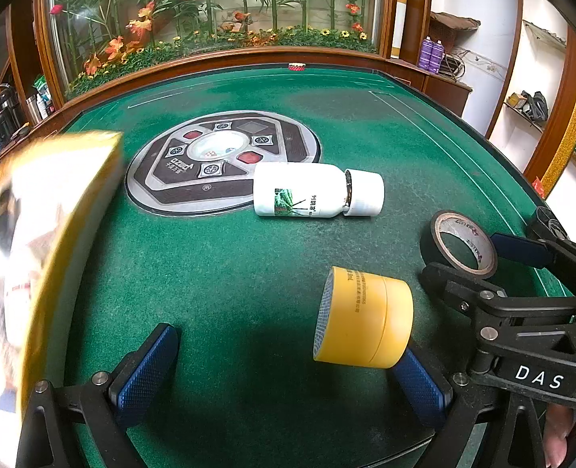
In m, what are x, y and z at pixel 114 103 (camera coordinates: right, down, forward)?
(-0.400, -0.319, 0.410)

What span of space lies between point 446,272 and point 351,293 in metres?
0.07

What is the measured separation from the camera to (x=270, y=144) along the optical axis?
22.2 centimetres

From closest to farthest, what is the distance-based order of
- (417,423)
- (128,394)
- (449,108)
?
(128,394) < (417,423) < (449,108)

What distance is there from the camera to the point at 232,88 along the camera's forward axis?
14.42 inches

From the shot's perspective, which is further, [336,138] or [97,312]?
[336,138]

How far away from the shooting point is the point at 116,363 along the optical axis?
0.09 meters

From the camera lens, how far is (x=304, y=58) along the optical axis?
0.98m

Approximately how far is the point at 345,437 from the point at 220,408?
0.186 feet

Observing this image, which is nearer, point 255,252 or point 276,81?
point 255,252

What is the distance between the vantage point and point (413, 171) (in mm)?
208

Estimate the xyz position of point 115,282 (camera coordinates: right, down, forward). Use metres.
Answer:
(-0.106, 0.028, 0.123)

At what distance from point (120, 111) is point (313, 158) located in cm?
41.3

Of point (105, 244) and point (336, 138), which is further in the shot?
point (336, 138)

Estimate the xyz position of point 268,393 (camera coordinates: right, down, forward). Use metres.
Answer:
(-0.008, 0.069, 0.090)

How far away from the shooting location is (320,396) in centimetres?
9.0

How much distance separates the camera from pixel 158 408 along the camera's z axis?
0.261ft

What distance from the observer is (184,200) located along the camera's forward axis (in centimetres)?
17.0

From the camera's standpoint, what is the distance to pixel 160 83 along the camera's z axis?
448mm

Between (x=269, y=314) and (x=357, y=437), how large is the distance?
2.91 inches

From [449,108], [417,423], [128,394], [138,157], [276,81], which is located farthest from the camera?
[449,108]

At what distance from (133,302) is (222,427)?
0.273ft

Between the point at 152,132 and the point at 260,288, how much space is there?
259 millimetres
